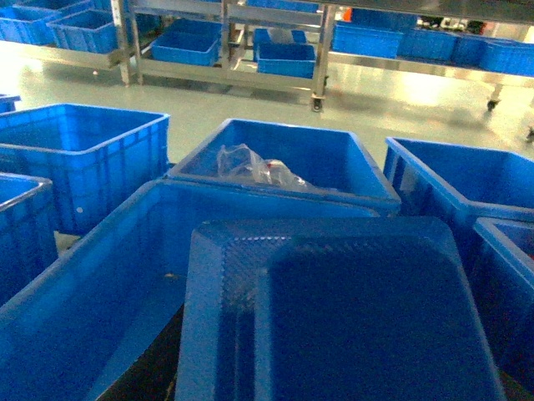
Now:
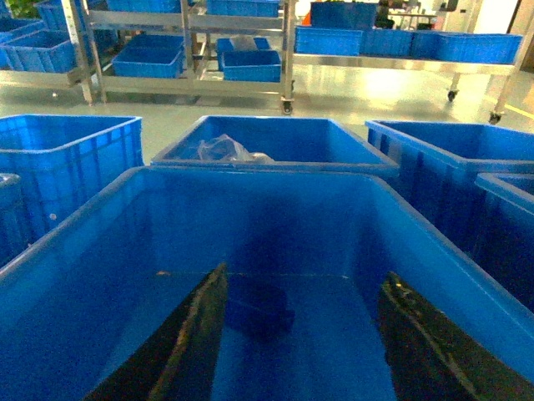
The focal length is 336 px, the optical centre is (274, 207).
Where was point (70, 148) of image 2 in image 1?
[99, 149]
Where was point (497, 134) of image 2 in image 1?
[522, 167]
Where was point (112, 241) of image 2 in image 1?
[124, 252]
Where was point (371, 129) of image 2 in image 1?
[390, 147]
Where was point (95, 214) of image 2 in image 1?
[111, 230]
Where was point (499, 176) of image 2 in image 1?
[498, 223]
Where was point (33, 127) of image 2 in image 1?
[71, 115]
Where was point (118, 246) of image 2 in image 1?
[130, 256]
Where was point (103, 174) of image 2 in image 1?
[128, 170]
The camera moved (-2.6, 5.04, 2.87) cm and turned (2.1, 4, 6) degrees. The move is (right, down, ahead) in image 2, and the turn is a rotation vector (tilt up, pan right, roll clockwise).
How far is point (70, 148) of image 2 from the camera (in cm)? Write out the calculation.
Match in image 1: (99, 149)
Lens distortion: small
Corrected for the turn = (99, 149) rotated by (-2.1, -4, -6) degrees = (64, 180)
Parallax in y = 180 − 148 = 32 px
Pixels from centre = 180 − 207 = -27 px
Depth = (focal length × move down − pixels from centre × move ahead) / parallax = (336 × 5.04 − (-27) × 2.87) / 32 = (1693.44 − (-77.49)) / 32 = 1770.93 / 32 = 55.3 cm
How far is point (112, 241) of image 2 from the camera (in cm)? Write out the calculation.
Match in image 1: (124, 252)
Lens distortion: small
Corrected for the turn = (124, 252) rotated by (-2.1, -4, -6) degrees = (100, 284)
Parallax in y = 284 − 241 = 43 px
Pixels from centre = 284 − 207 = 77 px
Depth = (focal length × move down − pixels from centre × move ahead) / parallax = (336 × 5.04 − 77 × 2.87) / 43 = (1693.44 − 220.99) / 43 = 1472.45 / 43 = 34.2 cm
